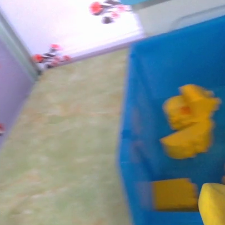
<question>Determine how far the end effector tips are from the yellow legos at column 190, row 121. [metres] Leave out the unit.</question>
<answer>0.222</answer>
